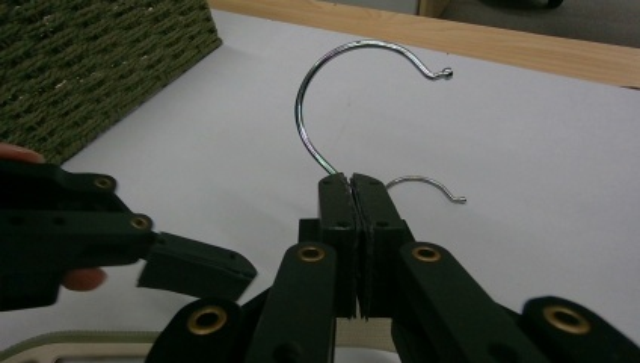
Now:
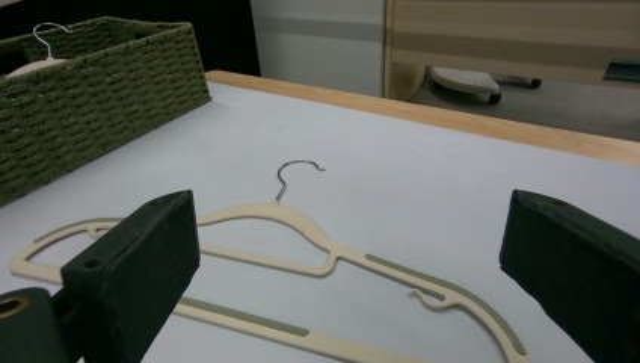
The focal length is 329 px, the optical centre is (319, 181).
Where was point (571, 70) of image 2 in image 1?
out of view
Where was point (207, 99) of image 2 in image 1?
[215, 43]
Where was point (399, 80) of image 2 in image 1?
out of view
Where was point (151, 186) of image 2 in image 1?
hidden
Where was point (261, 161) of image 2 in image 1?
hidden
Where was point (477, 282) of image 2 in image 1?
out of view
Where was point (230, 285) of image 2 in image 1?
out of view
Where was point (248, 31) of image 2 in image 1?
out of view
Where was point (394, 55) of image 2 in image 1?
out of view
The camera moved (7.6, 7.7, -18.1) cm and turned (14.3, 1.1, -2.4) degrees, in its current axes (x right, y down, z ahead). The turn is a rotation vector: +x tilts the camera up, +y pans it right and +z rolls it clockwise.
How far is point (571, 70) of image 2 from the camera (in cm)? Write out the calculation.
Same point in image 1: out of view, so can't triangulate
Estimated depth ≈ 114.5 cm
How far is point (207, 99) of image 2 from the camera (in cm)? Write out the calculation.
Same point in image 1: (215, 43)
Lens distortion: small
Corrected for the turn = (215, 43) rotated by (-14.3, -1.1, 2.4) degrees = (219, 128)
Parallax in y = 128 − 99 = 29 px
Pixels from centre = 128 − 181 = -53 px
Depth = (focal length × move down − pixels from centre × move ahead) / parallax = (329 × 7.7 − (-53) × (-18.1)) / 29 = (2533.3 − 959.3) / 29 = 1574 / 29 = 54.3 cm
